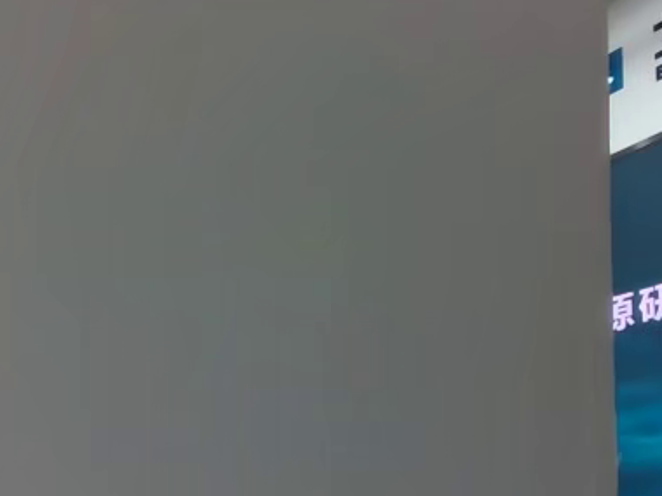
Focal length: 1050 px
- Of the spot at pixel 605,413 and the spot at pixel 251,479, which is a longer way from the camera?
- the spot at pixel 605,413
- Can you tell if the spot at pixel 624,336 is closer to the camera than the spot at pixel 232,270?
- no
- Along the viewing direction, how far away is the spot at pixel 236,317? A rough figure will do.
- approx. 439 mm
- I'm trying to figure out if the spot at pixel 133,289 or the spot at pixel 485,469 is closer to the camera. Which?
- the spot at pixel 133,289
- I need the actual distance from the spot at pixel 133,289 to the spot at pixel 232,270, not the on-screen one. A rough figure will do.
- approx. 44 mm
